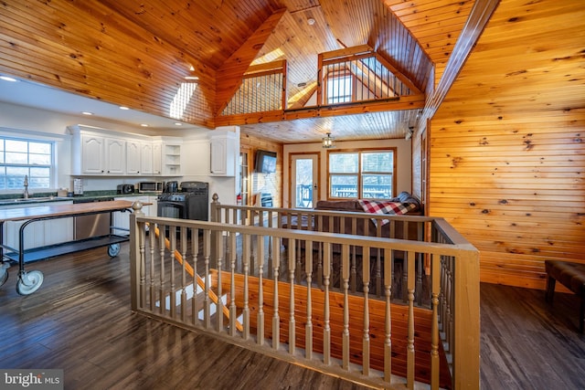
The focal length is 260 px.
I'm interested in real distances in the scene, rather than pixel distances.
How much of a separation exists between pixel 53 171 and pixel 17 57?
90.8 inches

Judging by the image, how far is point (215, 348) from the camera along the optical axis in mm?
1792

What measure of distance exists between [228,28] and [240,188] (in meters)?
3.48

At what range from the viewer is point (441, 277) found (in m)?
2.03

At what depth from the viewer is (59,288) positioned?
2.71 m

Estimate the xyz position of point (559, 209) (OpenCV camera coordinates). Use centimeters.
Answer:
(294, 16, 284)

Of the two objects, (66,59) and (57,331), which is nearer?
(57,331)

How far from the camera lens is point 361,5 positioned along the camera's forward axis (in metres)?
3.80

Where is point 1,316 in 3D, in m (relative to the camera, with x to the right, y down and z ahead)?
(-2.43, 1.01, 2.16)

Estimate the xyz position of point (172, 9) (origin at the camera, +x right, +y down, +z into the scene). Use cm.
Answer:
(-174, -269, 376)

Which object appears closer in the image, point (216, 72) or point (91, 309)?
point (91, 309)

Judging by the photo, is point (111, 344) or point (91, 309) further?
point (91, 309)

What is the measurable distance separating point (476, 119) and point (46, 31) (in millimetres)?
4999

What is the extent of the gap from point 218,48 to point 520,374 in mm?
5720

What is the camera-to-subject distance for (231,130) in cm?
535

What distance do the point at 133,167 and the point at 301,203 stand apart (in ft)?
15.9

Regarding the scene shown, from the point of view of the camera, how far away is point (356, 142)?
7.75 m

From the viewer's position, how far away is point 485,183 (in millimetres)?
3055

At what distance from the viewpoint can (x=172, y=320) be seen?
2.06 meters

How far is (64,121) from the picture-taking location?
445 centimetres

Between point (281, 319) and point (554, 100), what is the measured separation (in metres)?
3.53

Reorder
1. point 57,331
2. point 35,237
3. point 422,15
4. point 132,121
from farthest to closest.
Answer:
point 132,121 → point 35,237 → point 422,15 → point 57,331

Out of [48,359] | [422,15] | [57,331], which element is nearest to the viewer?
[48,359]
